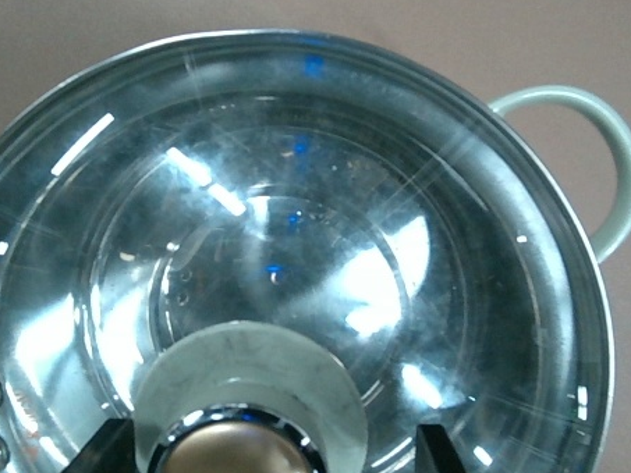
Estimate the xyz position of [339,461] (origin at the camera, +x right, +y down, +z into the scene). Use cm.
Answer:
(0.7, 6.4, 15.2)

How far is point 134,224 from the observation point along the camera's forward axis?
0.738 feet

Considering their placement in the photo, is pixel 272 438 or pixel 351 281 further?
pixel 351 281

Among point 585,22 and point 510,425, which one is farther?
point 585,22

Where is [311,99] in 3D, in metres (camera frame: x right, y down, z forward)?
(-0.001, -0.047, 0.186)

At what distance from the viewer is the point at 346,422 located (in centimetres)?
15.3

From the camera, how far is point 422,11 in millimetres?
301

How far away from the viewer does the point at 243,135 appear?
0.697 feet

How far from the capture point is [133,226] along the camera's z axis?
0.224m

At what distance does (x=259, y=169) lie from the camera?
0.774ft

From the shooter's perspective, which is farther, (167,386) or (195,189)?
(195,189)

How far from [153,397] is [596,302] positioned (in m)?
0.144

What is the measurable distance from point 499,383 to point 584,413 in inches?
1.42

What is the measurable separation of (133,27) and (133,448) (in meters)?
0.234

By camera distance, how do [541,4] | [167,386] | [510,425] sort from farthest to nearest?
1. [541,4]
2. [510,425]
3. [167,386]

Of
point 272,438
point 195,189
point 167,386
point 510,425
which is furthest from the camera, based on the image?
point 195,189

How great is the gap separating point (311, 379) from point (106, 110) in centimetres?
10.8

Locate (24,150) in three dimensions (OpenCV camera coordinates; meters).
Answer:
(-0.093, -0.027, 0.172)

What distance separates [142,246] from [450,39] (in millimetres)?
201

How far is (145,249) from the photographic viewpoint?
235 millimetres

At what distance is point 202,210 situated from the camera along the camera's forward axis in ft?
0.794

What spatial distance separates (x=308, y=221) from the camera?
255 mm

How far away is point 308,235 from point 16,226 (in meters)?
0.124
